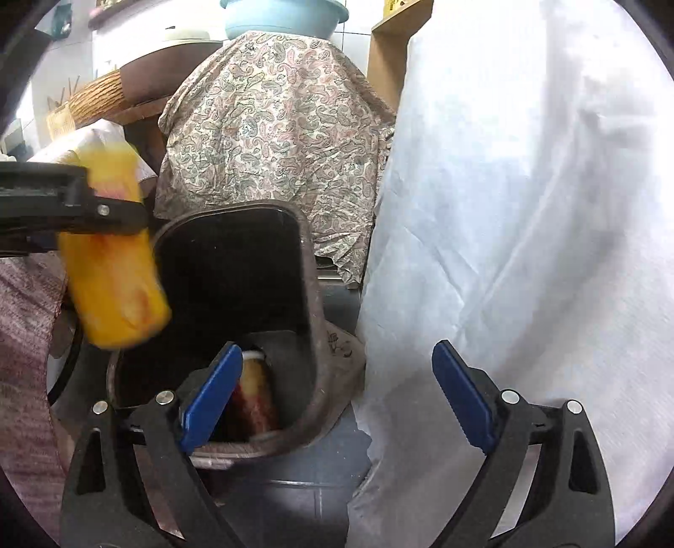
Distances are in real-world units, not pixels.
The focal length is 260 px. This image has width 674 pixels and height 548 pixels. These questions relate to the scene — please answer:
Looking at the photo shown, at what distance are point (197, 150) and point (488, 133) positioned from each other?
0.58 m

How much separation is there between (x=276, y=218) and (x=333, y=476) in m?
0.59

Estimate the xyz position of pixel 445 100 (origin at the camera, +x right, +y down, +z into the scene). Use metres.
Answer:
(0.095, -0.152, 0.178)

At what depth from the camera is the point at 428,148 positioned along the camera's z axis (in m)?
0.21

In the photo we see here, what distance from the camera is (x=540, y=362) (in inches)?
3.78

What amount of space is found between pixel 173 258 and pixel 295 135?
356 mm

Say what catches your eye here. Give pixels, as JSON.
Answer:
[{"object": "red cup", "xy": [252, 396]}, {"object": "blue basin", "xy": [286, 15]}]

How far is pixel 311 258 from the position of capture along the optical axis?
0.26 m

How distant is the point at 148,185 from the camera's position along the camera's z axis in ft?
0.97

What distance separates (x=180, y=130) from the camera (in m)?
0.47

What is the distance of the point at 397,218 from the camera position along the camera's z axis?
28.9 cm

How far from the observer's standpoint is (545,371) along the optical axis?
3.53 inches

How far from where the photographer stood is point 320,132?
511 mm

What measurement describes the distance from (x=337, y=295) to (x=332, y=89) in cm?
60.2

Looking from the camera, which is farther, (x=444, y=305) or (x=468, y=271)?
(x=444, y=305)

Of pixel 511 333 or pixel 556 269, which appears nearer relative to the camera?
pixel 556 269

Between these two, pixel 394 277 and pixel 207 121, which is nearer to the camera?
pixel 394 277

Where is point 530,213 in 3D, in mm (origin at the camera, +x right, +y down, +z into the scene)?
(118, -36, 124)
